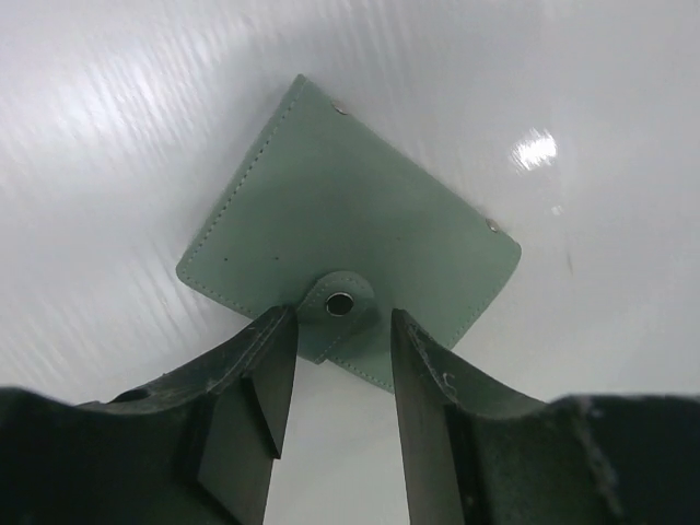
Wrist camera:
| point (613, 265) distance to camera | 7 in. |
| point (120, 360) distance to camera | 6 in. |
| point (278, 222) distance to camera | 5 in. |
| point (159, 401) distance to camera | 3 in. |
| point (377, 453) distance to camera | 8 in. |
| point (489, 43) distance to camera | 5 in. |
